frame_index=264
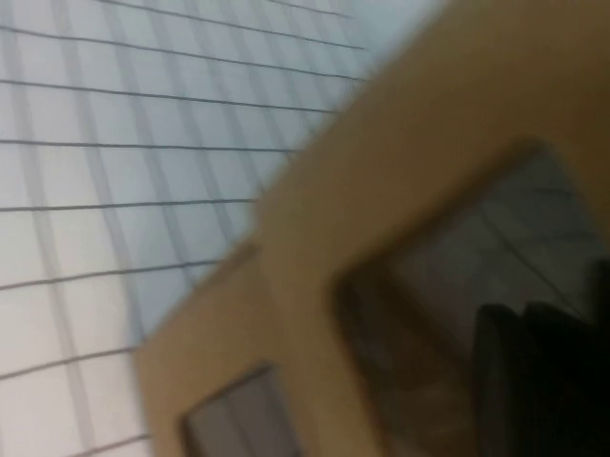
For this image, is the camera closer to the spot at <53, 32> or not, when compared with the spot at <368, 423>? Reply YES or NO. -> NO
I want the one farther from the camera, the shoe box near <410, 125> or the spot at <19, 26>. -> the spot at <19, 26>
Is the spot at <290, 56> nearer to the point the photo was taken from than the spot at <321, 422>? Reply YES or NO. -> NO
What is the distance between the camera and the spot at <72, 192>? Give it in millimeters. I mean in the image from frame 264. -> 361 mm
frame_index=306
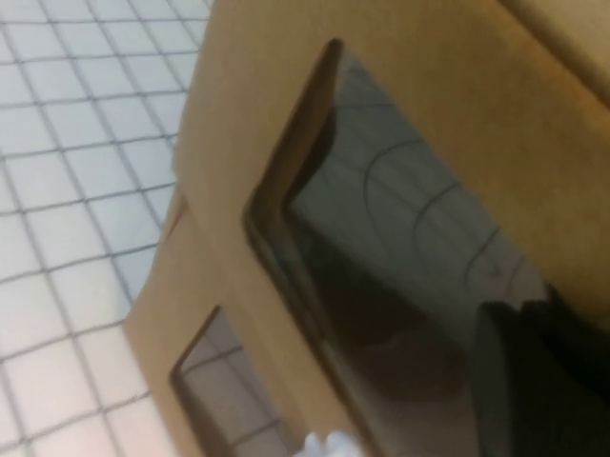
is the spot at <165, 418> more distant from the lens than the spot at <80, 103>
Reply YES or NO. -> NO
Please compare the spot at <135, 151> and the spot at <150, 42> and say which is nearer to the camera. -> the spot at <135, 151>
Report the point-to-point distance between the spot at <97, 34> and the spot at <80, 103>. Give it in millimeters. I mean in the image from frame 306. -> 92 mm
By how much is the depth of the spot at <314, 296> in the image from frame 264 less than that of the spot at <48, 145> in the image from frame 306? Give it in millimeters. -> 222 mm
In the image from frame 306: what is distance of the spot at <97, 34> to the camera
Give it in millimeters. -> 512 mm
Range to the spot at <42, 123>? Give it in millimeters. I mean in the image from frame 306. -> 431 mm
